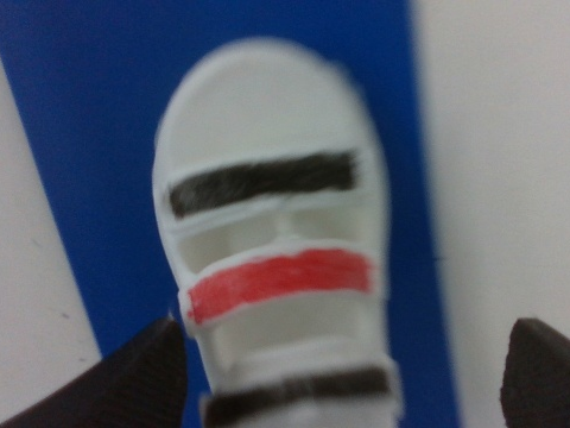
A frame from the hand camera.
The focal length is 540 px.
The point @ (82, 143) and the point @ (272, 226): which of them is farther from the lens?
the point @ (82, 143)
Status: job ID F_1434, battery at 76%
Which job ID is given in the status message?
F_1434
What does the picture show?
It shows a blurry close-up of a white, round-ended plastic object with black and red bands, set against a blue strip on a pale surface.
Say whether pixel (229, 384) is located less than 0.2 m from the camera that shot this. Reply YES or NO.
YES
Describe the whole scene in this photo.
A white plastic object with a rounded end and raised ridges sits over a blue strip on a pale surface. Its ridges are marked with black and red bands. Dark, blurry shapes, probably gripper fingers, show at the lower left and right edges.
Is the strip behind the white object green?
No, it's blue.
